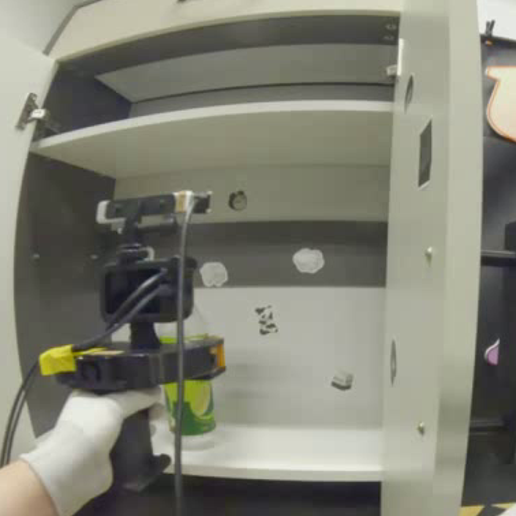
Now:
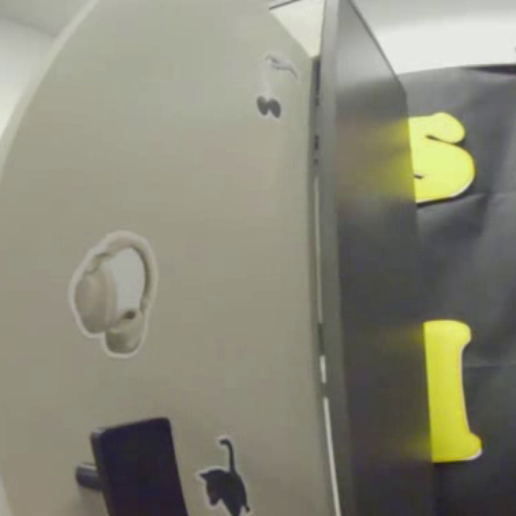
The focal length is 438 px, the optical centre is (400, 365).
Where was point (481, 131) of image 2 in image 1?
hidden
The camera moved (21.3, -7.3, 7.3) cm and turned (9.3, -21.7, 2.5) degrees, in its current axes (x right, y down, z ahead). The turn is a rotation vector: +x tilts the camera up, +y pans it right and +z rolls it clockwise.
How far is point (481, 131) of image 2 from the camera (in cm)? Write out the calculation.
In image 1: hidden, so can't triangulate
Depth ≈ 77.8 cm
